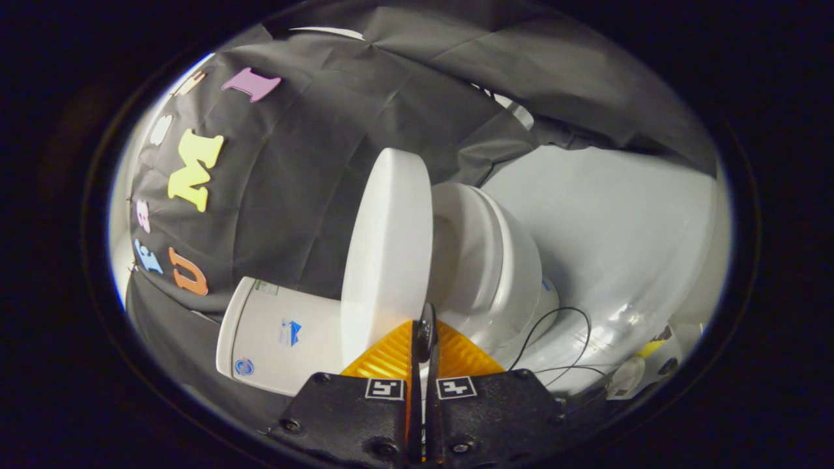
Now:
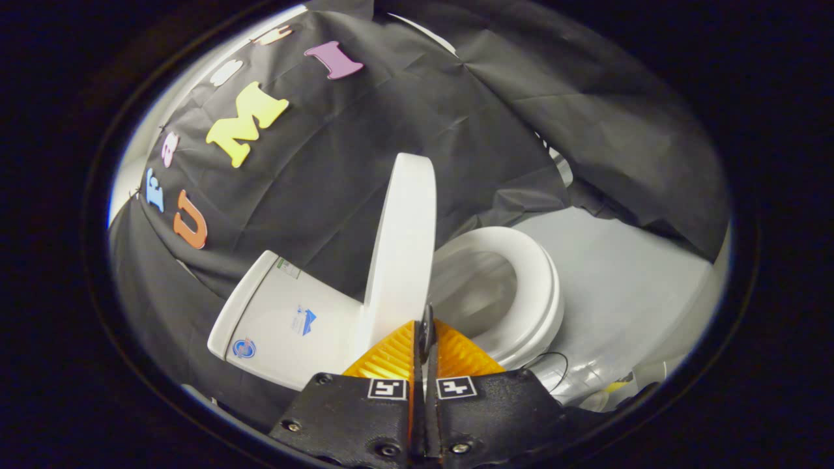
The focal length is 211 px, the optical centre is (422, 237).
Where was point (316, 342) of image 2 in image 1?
[307, 349]
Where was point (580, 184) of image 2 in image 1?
[541, 121]
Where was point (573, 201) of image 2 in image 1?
[539, 140]
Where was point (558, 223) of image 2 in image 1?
[532, 165]
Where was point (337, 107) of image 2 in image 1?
[269, 125]
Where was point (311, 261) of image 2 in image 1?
[303, 274]
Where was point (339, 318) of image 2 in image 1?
[326, 321]
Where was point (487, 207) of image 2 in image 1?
[454, 170]
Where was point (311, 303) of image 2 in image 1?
[293, 315]
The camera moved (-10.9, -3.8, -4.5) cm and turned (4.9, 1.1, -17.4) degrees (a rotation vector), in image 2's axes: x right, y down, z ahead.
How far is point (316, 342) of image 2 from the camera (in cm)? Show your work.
Match in image 1: (307, 349)
Lens distortion: too large to triangulate
Depth by eye ≈ 36.4 cm
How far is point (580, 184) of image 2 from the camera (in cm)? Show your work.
Match in image 1: (541, 121)
Lens distortion: too large to triangulate
Depth by eye ≈ 65.5 cm
